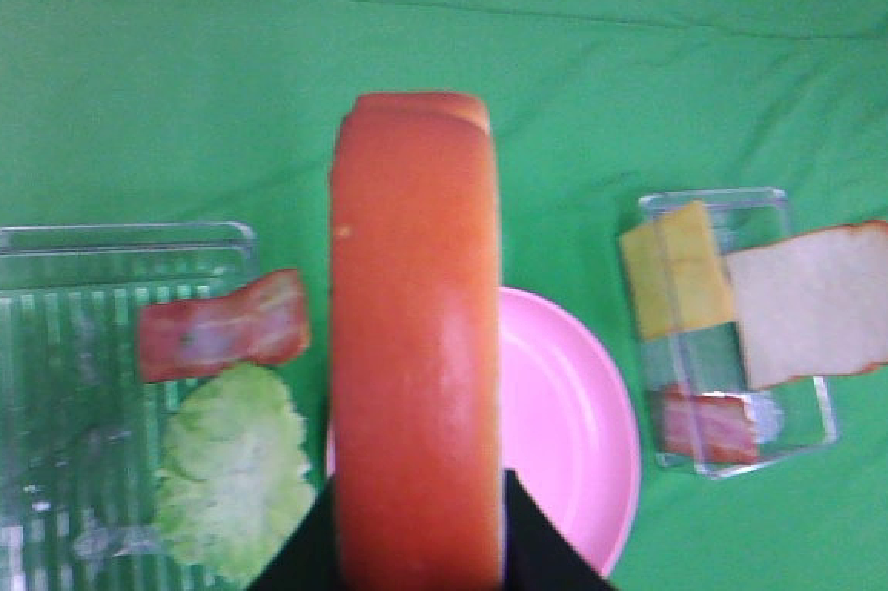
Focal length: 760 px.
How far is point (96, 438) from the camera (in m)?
0.387
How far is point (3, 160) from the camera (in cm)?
39.6
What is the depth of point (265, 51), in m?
0.471
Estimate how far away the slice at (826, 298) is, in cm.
52.6
